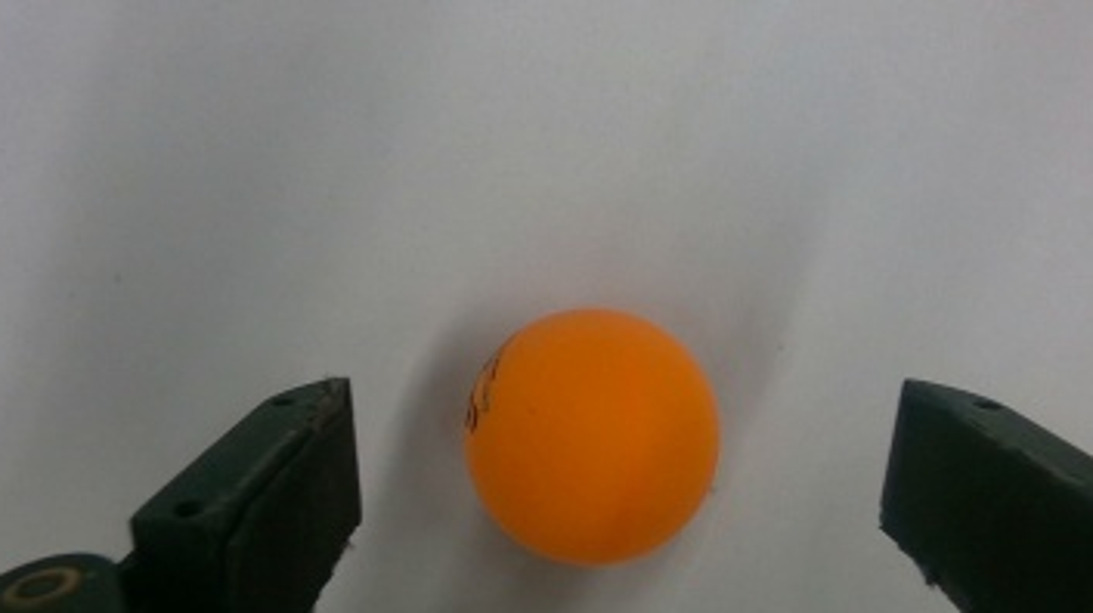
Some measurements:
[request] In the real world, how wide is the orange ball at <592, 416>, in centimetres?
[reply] 3.9 cm
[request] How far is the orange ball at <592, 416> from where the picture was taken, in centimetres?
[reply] 9.6 cm
